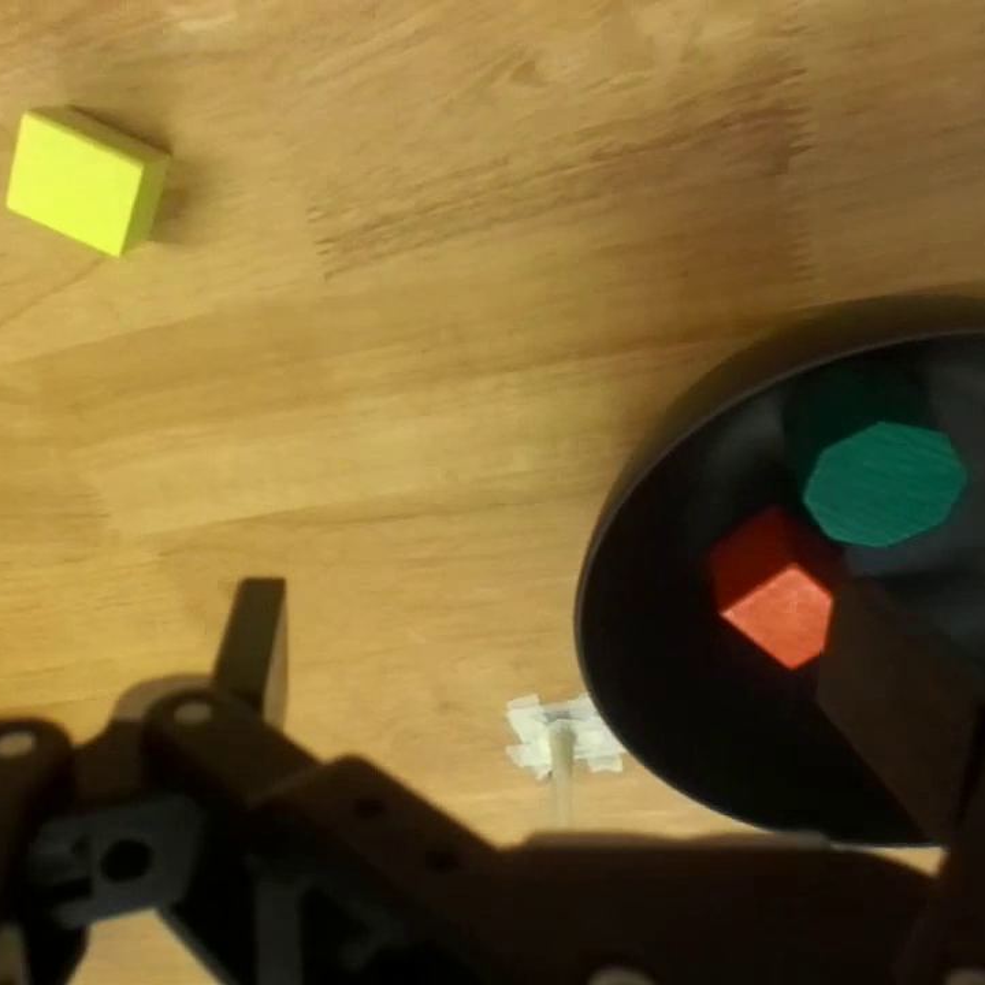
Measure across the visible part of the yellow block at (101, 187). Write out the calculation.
True size ≈ 4.2 cm
Endpoints: (13, 147), (158, 213)
Size in pixels = √((158 − 13)² + (213 − 147)²) = 159 px
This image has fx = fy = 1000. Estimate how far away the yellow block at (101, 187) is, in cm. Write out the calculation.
Distance = focal length × true size / size in pixels = 1000 × 4.2 / 159 = 26.4 cm
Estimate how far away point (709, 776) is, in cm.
31.3
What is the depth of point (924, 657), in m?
0.132
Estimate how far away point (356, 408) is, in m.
0.328
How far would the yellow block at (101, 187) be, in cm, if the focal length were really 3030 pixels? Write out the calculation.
Distance = focal length × true size / size in pixels = 3030 × 4.2 / 159 = 80.0 cm
